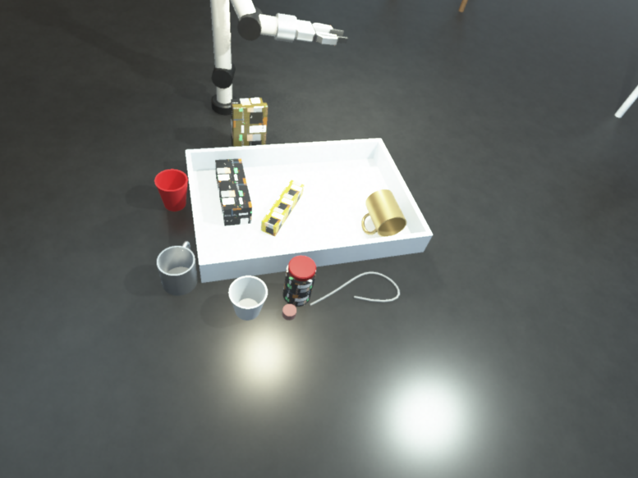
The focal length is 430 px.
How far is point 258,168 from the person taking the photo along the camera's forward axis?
1307mm

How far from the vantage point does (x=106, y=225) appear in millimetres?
1099

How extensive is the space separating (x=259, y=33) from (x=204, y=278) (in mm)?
692

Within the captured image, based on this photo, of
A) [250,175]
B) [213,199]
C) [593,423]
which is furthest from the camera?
[250,175]

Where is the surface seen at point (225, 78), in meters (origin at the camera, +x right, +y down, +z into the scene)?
(-0.295, -0.506, 1.349)

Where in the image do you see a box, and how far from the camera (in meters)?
(282, 207), 1.164 meters

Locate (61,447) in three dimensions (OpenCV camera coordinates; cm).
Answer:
(-46.6, 37.8, 78.0)

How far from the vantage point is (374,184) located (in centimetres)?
133.9

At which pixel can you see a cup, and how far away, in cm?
[248,297], 101.8 cm

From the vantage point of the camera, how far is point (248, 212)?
1129mm

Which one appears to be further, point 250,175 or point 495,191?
point 495,191

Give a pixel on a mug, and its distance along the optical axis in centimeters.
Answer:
[176,265], 103.9 centimeters

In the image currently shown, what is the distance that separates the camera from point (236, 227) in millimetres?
1152

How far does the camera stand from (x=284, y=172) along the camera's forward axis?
1.313 metres

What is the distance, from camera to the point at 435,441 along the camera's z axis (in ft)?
2.899

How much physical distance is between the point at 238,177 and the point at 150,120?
432 millimetres

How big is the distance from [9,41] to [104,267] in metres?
1.111

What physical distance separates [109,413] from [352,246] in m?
0.635

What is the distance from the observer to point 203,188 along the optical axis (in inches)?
48.09

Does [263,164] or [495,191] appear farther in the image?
[495,191]
